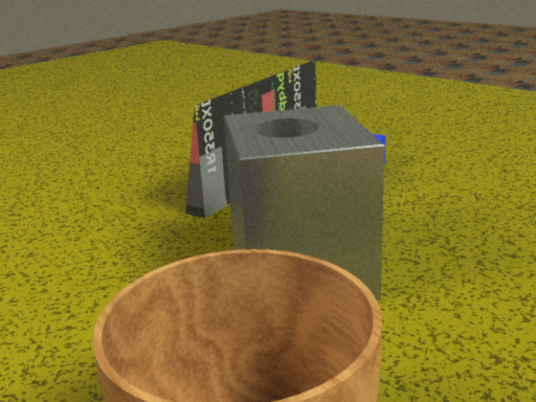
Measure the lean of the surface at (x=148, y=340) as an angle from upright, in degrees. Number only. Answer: 3
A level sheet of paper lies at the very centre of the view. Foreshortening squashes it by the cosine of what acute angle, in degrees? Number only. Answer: 67
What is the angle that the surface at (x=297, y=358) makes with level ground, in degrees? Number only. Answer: 83
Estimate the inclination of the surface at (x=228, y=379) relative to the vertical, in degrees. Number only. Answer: 9
